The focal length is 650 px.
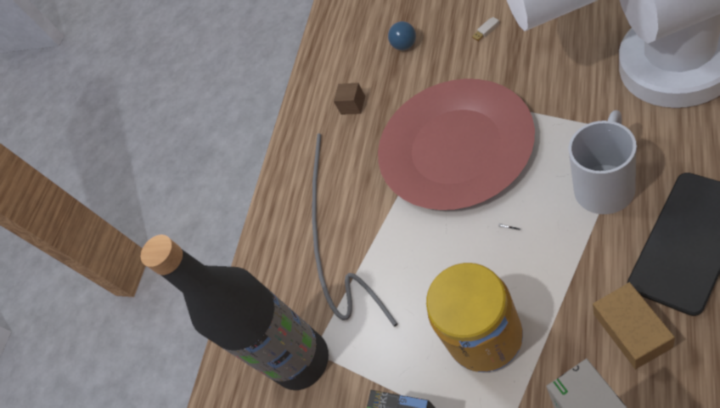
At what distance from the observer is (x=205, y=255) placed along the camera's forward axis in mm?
2090

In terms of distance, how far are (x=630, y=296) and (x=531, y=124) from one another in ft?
0.865

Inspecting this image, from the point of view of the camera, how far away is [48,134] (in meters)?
2.695

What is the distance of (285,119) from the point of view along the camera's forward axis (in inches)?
39.70

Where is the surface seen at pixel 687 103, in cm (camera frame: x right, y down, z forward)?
(39.2, -12.0, 78.0)

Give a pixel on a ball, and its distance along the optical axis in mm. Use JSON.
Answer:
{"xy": [402, 36], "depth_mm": 963}

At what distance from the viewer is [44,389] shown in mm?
2034

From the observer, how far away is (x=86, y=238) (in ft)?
6.268

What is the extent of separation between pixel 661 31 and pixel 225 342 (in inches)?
21.90

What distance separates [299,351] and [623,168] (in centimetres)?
39.8

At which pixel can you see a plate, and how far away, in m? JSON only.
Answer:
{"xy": [456, 144], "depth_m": 0.871}

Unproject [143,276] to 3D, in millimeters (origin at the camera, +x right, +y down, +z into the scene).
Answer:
(-708, 238, 2132)

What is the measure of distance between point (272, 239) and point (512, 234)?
1.068 ft

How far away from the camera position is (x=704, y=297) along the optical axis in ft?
2.185

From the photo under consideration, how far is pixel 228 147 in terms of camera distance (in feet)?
7.552

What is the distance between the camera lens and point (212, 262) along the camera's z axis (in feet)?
6.777

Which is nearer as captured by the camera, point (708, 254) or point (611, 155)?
point (708, 254)

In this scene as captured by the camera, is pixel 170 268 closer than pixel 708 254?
Yes
